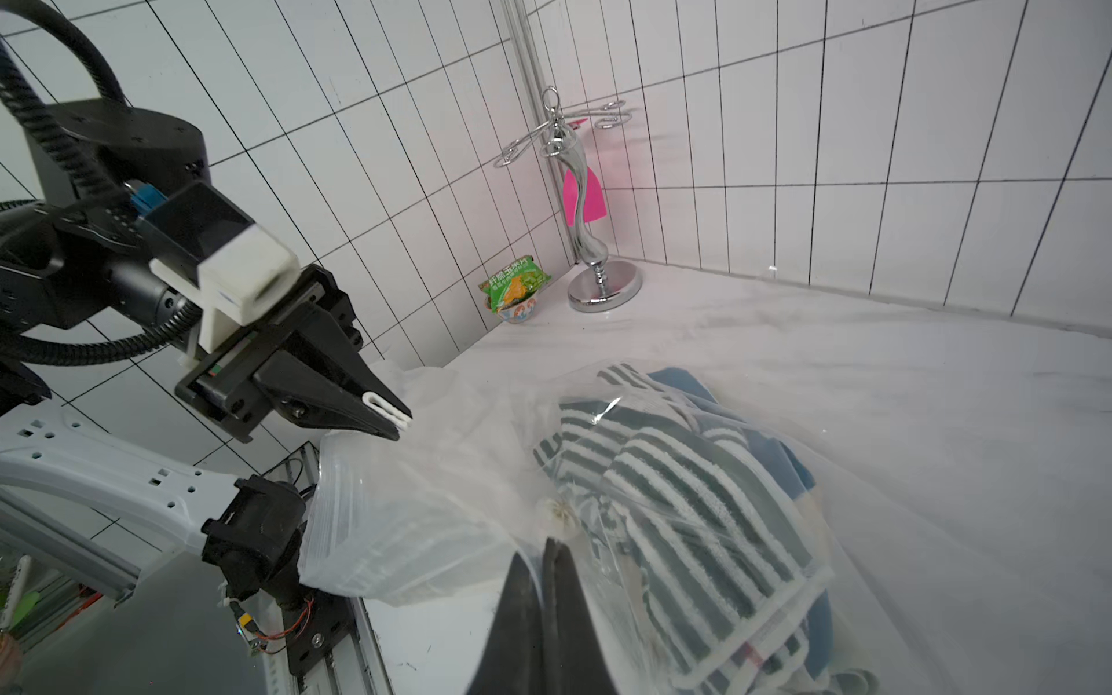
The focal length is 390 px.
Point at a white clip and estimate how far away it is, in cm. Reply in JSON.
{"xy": [372, 399], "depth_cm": 23.3}
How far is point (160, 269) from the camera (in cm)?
16.5
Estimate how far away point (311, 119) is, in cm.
61.1
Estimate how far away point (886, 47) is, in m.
0.419
